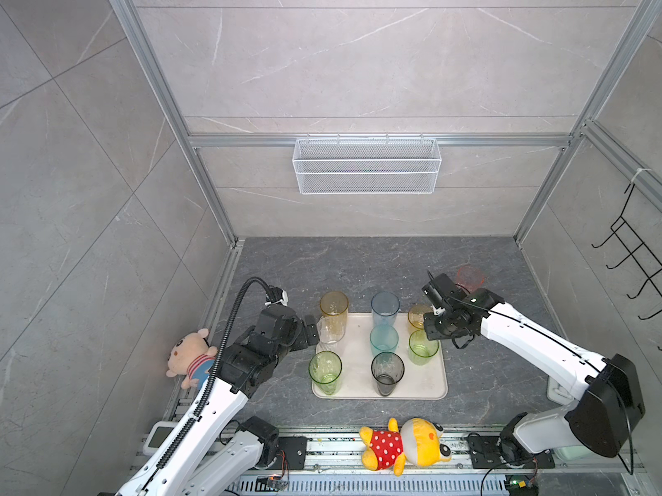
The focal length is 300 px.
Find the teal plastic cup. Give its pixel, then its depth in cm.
(383, 337), 91.7 cm
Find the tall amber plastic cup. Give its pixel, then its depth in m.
(334, 315), 0.860 m
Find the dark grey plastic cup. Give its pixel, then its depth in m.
(388, 369), 0.719 m
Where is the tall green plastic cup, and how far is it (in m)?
(325, 372), 0.851 m
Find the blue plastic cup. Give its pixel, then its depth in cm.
(386, 304), 90.3 cm
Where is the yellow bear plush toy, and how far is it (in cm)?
(419, 442), 69.8 cm
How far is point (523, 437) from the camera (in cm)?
62.7
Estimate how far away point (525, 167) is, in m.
1.03
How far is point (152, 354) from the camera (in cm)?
81.4
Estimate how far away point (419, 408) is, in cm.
82.3
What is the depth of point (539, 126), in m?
0.93
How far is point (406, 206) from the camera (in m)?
1.17
